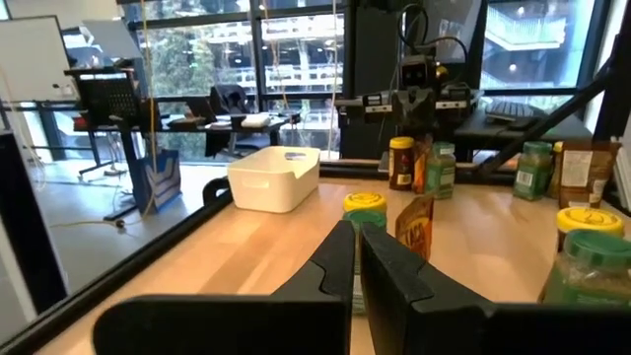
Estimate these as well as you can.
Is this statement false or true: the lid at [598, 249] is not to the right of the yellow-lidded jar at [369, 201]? False.
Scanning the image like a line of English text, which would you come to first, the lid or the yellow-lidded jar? The yellow-lidded jar.
